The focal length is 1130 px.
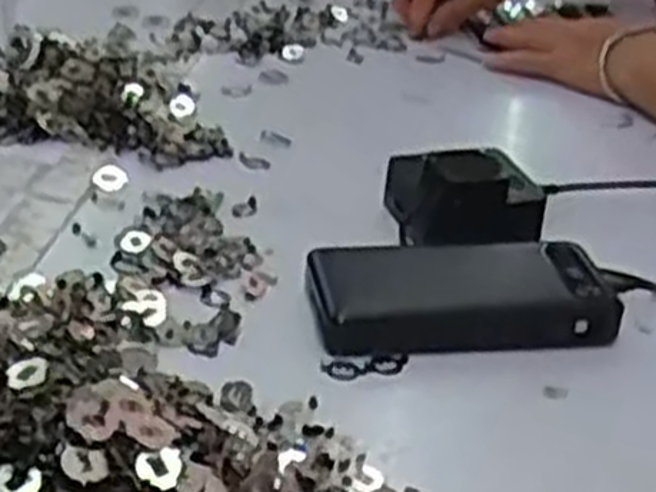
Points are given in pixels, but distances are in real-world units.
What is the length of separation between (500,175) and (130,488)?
33.0cm

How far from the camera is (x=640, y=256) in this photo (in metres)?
0.75

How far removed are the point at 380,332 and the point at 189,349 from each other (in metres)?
0.10

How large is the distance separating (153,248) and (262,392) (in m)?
0.14

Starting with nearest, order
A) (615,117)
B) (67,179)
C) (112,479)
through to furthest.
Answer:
(112,479)
(67,179)
(615,117)

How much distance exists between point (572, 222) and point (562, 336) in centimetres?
18.0

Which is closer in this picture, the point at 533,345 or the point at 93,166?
the point at 533,345

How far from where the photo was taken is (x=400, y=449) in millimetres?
515

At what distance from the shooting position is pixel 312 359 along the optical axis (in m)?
0.56

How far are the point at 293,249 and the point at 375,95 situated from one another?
0.817 feet

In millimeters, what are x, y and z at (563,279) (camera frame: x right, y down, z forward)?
(123, 18, 596)

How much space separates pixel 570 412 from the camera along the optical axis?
0.55 meters

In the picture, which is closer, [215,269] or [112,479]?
[112,479]

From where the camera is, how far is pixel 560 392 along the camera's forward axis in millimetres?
558

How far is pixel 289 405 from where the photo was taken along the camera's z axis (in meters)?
0.53

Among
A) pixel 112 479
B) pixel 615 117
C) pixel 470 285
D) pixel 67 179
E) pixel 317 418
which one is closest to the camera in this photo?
pixel 112 479

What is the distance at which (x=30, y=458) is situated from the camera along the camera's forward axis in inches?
16.30

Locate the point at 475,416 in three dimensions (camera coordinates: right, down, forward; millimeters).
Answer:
(70, 82, 541)

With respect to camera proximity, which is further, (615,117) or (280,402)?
(615,117)

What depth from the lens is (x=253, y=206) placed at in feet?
2.27

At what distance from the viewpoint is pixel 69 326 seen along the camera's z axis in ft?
1.83

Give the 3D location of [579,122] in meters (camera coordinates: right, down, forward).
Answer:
(0.190, -0.093, 0.865)

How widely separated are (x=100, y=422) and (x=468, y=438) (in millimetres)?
183
